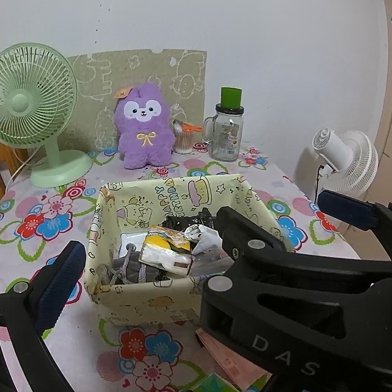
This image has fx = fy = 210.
Q: From the camera, how far is the yellow packet near (x=168, y=247)? Measure in centimeters. Roughly is fine.
A: 19
Q: How wide should I open the fingers to get around the purple plush toy near (x=145, y=129)? Measure in centimeters. Roughly is fine.
A: 13
Q: How far apart are the grey drawstring pouch near (x=130, y=271) and the green desk fan near (x=26, y=105) in real space, point to point? Measure in centimeters. Roughly is fine.
A: 33
